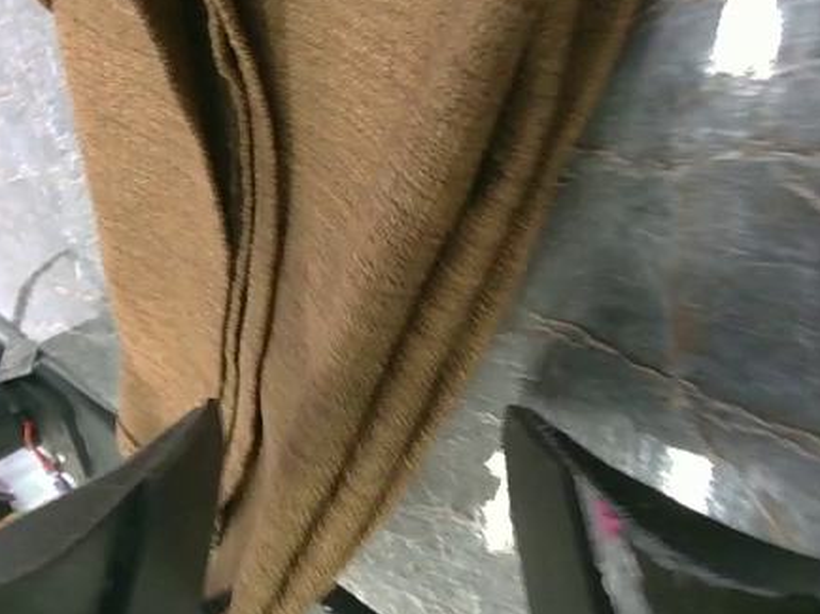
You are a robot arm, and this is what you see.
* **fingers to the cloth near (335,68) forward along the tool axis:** 49mm
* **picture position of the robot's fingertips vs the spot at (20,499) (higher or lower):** higher
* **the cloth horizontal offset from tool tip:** 5mm left
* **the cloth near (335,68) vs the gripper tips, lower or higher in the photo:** higher
